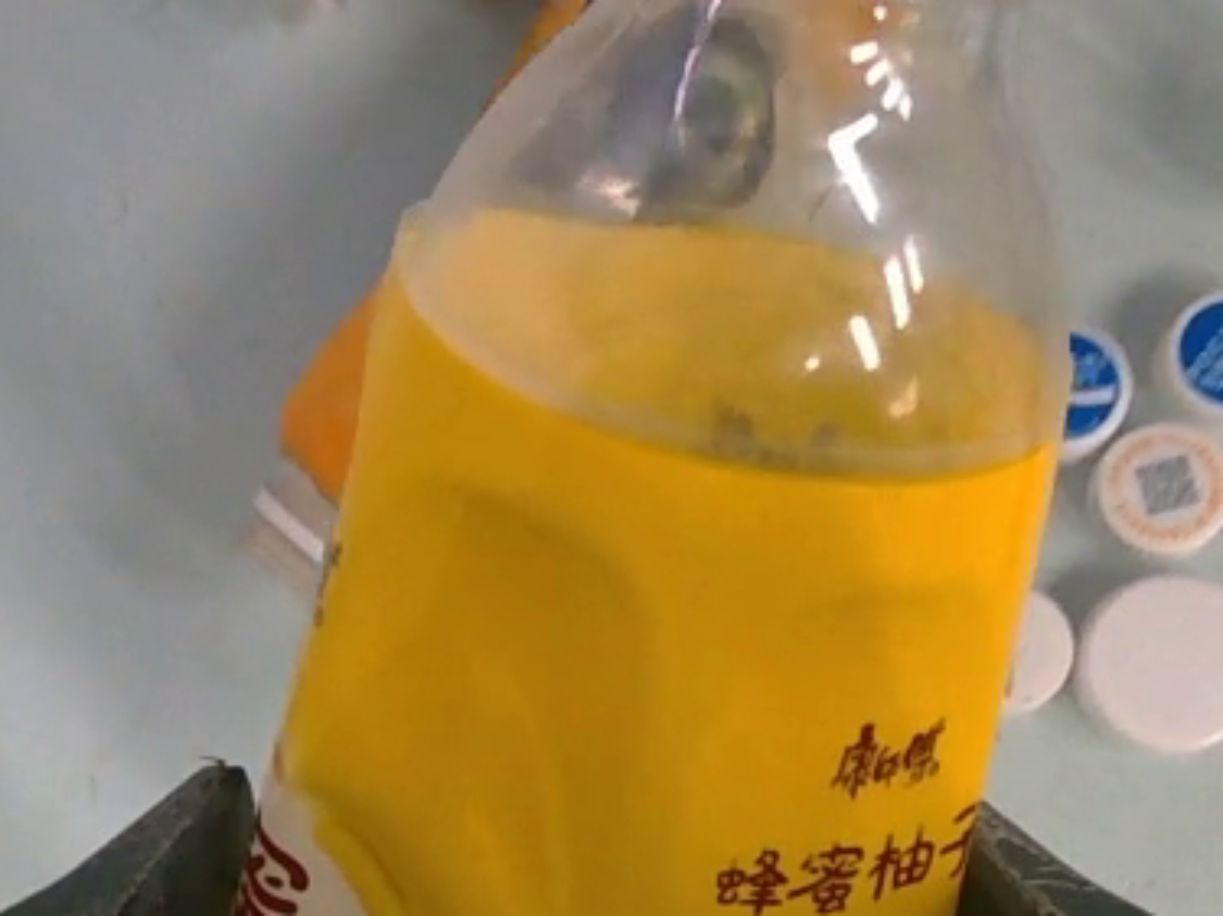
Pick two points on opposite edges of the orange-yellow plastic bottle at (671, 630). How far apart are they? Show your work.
Real size ≈ 4.9 cm
Edge pixels: (328, 559), (1002, 699)
Apparent size = sqrt((1002 - 328)^2 + (699 - 559)^2) = 688 px
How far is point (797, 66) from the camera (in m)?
0.083
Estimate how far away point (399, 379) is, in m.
0.094
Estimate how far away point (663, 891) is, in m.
0.100
